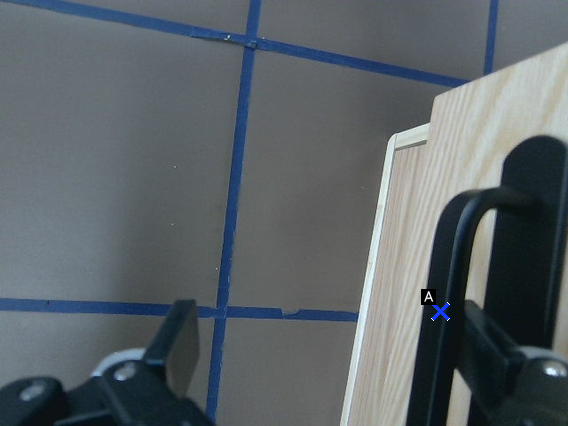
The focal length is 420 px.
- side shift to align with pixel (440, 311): 1.4 inches right
